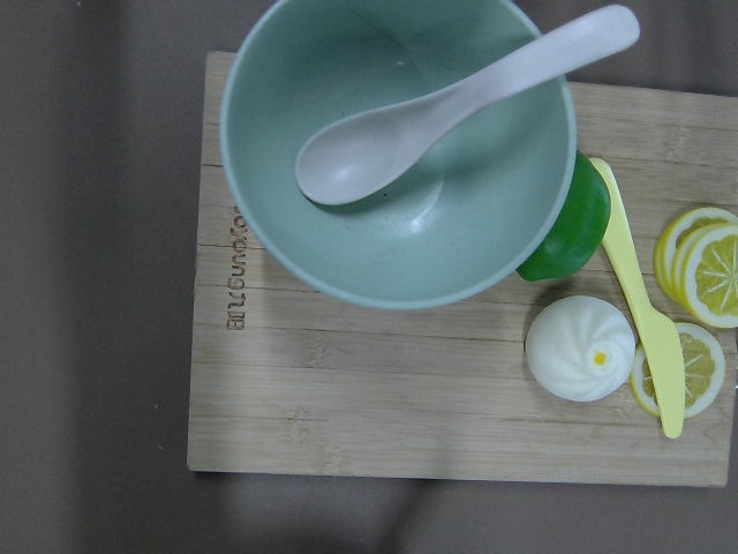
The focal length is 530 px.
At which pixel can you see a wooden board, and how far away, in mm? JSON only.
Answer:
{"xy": [347, 394], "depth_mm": 309}

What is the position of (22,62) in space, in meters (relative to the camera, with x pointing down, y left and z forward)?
(-0.122, 0.200, 0.305)

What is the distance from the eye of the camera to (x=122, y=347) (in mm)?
315

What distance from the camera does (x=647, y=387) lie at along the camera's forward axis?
1.047 feet

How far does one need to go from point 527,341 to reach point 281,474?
6.59 inches

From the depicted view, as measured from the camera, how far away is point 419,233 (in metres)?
0.25

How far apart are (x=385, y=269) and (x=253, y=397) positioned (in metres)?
0.13

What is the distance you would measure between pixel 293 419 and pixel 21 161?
0.22 meters

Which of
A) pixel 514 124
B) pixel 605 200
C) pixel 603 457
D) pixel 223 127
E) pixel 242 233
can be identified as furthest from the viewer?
pixel 603 457

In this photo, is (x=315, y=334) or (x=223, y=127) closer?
(x=223, y=127)

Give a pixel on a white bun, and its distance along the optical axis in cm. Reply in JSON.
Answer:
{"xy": [579, 347], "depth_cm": 28.5}

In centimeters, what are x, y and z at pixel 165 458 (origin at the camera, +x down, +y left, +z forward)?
(11.0, 12.3, 32.0)

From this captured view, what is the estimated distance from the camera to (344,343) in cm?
30.8

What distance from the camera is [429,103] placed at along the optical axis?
0.22 m

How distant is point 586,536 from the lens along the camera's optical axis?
0.34 meters

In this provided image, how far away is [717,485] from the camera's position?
33.1 cm

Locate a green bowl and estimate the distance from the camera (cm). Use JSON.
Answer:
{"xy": [461, 231], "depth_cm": 24.2}

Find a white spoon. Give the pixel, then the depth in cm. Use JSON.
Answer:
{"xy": [450, 110], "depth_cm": 21.9}

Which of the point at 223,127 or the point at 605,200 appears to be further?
the point at 605,200

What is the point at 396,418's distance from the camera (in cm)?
31.2

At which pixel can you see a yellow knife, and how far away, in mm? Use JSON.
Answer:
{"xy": [640, 313], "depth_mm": 314}

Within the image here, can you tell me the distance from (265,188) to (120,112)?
5.79 inches
